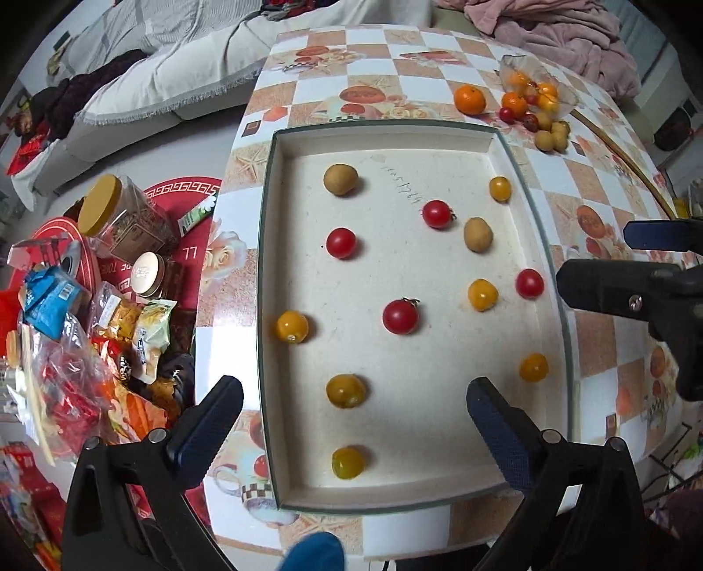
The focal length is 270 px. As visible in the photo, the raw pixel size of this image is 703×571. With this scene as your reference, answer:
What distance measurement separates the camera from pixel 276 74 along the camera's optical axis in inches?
10.87

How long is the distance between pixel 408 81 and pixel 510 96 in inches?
5.21

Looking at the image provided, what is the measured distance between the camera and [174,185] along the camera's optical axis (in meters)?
0.469

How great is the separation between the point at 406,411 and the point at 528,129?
1.149 ft

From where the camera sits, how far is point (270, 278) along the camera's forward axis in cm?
18.3

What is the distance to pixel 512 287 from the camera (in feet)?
0.623

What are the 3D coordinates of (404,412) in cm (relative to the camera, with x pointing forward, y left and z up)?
(17.2, -3.5, -7.7)

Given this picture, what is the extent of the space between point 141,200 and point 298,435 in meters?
0.453

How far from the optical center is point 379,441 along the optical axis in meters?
0.168

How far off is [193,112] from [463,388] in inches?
50.28

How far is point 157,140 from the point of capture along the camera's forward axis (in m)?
0.992

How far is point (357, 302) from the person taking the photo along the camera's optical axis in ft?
0.625

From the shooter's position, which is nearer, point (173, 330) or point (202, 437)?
point (202, 437)

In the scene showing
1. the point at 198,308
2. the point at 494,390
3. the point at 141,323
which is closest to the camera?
the point at 494,390

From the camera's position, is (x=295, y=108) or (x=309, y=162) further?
(x=295, y=108)

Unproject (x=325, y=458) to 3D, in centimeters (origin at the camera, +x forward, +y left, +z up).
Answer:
(16.6, 2.0, -11.1)

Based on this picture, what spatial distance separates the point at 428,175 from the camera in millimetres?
216
